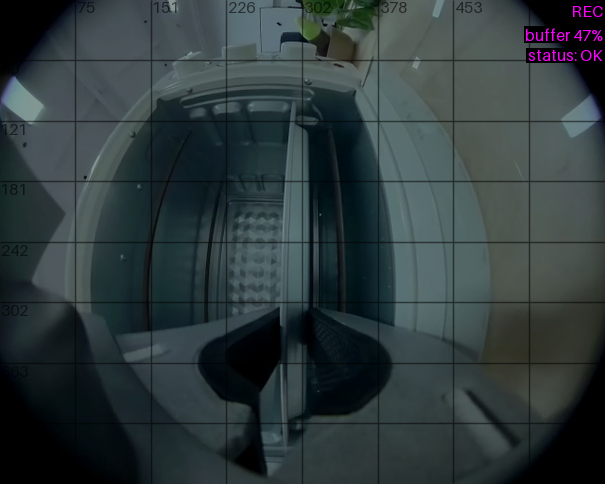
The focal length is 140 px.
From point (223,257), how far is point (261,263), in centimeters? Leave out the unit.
8.4

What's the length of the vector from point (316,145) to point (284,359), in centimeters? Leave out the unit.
22.0

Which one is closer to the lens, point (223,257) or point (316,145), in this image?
point (316,145)

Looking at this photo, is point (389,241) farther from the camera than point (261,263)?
no

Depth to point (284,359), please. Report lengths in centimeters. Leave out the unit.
8.6

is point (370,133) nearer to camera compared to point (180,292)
yes

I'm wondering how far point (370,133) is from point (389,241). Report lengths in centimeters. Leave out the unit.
8.1

